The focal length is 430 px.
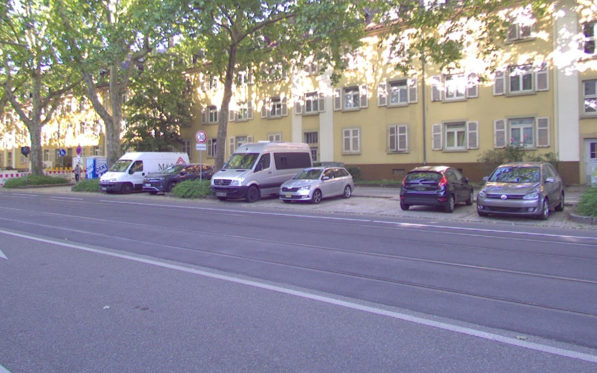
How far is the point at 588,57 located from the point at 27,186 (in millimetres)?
36507

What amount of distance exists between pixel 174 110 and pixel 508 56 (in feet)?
79.1

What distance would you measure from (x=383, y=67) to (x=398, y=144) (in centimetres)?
512

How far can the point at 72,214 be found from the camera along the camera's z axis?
1298cm

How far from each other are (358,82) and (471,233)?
22.1 metres

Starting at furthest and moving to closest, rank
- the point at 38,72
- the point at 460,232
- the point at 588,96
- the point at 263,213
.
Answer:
the point at 38,72
the point at 588,96
the point at 263,213
the point at 460,232

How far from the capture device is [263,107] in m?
34.7

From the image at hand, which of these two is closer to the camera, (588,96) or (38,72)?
(588,96)

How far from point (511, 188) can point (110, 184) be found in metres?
19.6

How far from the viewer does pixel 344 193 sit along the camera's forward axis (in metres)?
19.5

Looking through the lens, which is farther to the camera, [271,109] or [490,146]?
[271,109]

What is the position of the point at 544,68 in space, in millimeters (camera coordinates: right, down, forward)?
(13037, -6125, 23908)

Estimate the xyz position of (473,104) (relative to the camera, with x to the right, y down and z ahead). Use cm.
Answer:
(1018, -470, 2598)

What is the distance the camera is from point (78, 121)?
4988 cm

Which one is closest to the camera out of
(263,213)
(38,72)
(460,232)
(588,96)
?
(460,232)

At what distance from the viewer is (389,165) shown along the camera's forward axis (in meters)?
29.0

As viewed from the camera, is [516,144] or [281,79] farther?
[281,79]

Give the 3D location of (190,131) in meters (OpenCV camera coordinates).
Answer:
(-10.15, -4.95, 39.69)

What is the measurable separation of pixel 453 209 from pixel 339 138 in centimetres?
1705

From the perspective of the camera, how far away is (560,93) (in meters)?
23.5

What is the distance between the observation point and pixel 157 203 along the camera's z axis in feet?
60.0

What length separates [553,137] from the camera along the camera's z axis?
23.9 metres

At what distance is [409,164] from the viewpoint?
28260 mm
